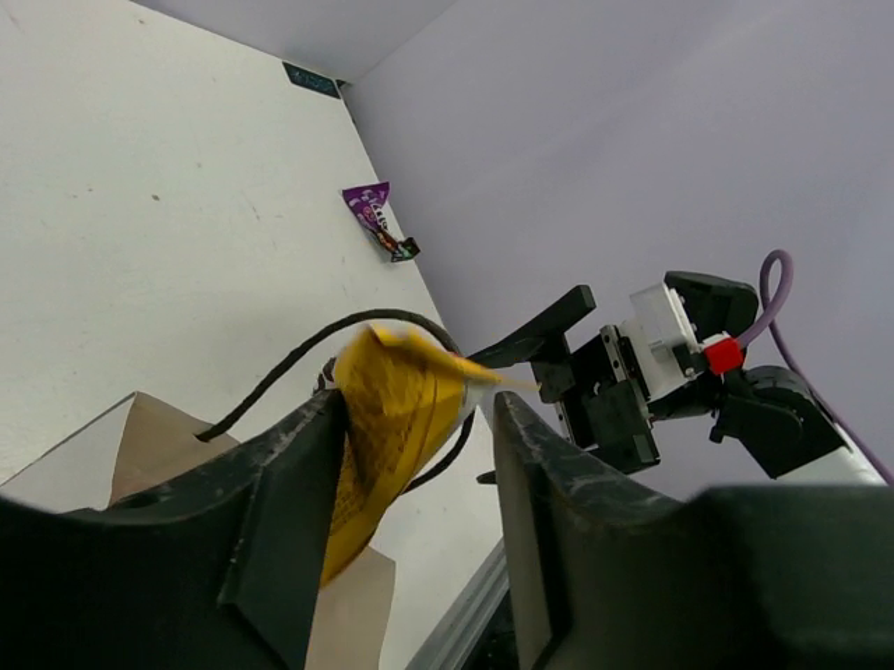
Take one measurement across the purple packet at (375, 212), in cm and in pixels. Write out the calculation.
Real span: about 10.9 cm
Edges: (363, 186), (398, 262)
Span in pixels = sqrt((398 - 363)^2 + (262 - 186)^2) = 84 px
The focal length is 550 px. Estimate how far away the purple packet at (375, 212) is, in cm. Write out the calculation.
Distance = focal length * real span / span in pixels = 550 * 10.9 / 84 = 71.4 cm
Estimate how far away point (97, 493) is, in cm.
15.7
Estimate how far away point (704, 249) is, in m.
0.70
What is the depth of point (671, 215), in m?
0.71
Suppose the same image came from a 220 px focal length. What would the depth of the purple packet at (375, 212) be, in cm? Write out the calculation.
Distance = focal length * real span / span in pixels = 220 * 10.9 / 84 = 28.5 cm
